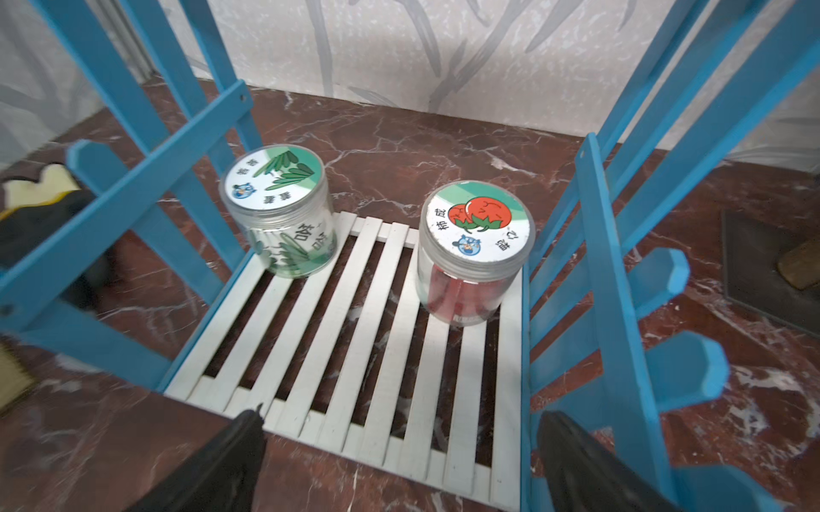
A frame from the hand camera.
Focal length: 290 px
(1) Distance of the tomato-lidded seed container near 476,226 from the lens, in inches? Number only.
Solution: 8.2
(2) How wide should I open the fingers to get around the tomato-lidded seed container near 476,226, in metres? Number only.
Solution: 0.073
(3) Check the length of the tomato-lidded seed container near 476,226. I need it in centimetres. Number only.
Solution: 11.3
